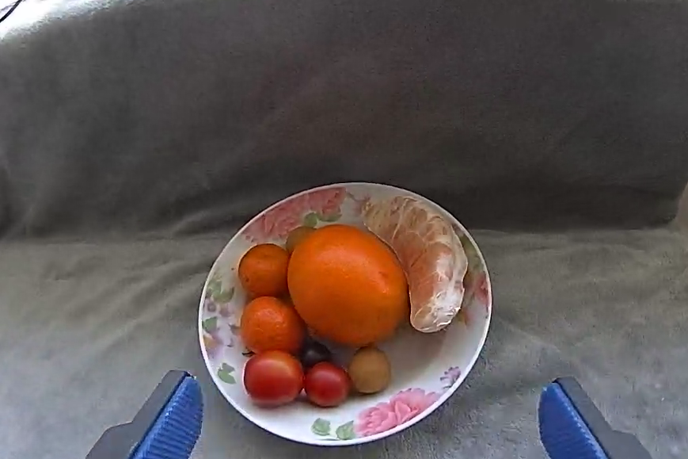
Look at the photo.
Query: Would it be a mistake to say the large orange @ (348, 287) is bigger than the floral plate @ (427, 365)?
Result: yes
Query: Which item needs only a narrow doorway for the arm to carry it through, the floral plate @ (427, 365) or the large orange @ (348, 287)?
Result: the large orange
